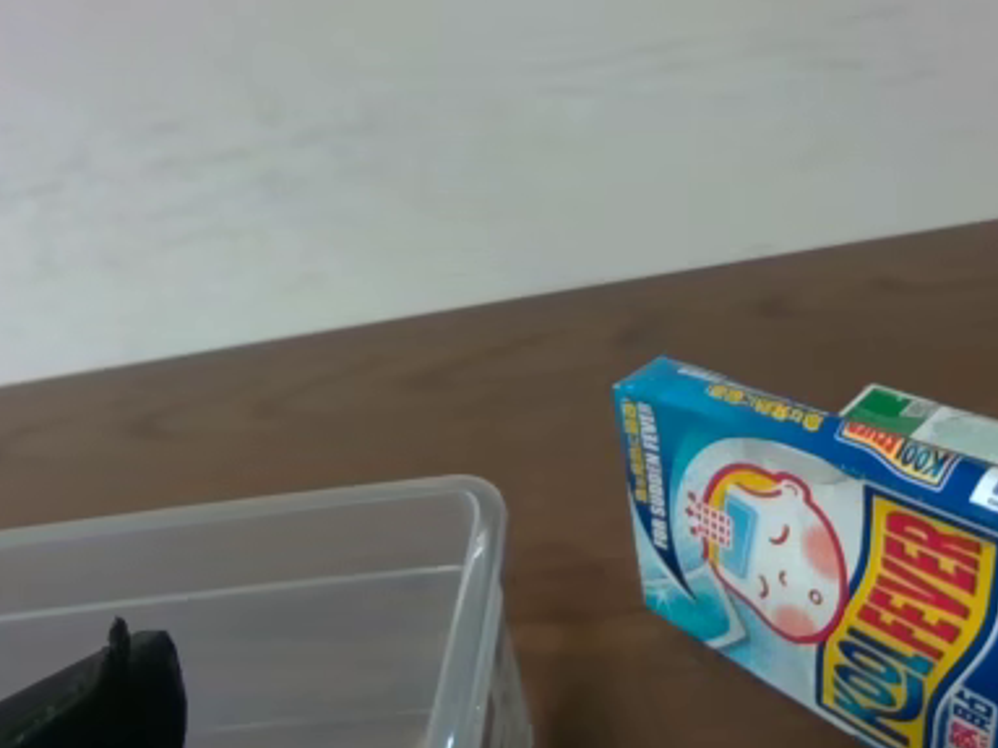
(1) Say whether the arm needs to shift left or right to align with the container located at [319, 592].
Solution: Left.
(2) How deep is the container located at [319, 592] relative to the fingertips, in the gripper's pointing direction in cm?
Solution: 15.1 cm.
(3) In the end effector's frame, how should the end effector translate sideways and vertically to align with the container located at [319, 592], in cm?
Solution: Left: 9.1 cm / down: 10.1 cm.
